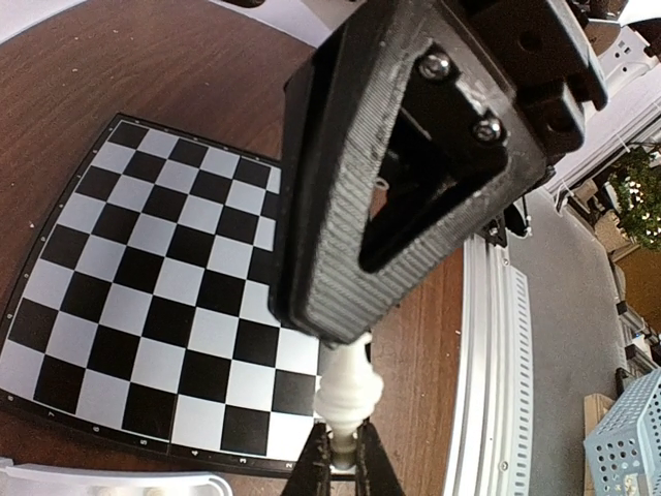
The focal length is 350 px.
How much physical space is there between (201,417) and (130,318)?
0.08 meters

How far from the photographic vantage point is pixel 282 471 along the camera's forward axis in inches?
7.89

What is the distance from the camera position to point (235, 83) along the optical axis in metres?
0.39

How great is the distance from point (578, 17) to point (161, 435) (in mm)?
331

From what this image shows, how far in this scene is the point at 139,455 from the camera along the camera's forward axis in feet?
0.55

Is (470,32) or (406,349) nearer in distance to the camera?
(470,32)

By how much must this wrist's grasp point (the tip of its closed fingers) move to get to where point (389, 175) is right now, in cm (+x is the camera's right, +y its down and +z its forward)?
(1.5, -8.0, 1.8)

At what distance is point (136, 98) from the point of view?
1.025ft

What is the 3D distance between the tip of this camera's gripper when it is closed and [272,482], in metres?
0.16

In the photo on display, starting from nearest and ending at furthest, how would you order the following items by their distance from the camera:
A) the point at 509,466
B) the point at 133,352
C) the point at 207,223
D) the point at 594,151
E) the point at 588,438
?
the point at 133,352
the point at 207,223
the point at 509,466
the point at 588,438
the point at 594,151

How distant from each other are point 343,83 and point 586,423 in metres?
0.54

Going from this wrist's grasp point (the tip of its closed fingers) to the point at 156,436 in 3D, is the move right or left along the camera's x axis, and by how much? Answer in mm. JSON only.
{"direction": "left", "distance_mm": 115}

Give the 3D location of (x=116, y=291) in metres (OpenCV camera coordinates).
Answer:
(-0.155, 0.023, 0.207)

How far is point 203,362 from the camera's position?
0.21m

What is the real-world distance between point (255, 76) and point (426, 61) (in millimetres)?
427

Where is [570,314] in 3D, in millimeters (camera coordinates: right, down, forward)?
(385, 93, 490)

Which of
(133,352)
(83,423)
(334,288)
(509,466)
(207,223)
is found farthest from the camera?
(509,466)

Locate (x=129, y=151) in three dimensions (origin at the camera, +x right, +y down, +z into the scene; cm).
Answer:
(-18.7, -9.5, 26.2)

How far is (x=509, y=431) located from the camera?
31.5cm

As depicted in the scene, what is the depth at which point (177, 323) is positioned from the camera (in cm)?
21.8

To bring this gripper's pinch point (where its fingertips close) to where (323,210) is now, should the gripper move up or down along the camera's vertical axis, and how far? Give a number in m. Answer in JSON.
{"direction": "up", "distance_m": 0.062}

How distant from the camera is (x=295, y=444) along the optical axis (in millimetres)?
214

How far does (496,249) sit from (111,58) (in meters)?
0.58

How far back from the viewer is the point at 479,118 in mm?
75

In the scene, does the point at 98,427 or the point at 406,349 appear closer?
the point at 98,427

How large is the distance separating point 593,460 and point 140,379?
1.582 feet

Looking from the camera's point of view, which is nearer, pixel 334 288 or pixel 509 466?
pixel 334 288
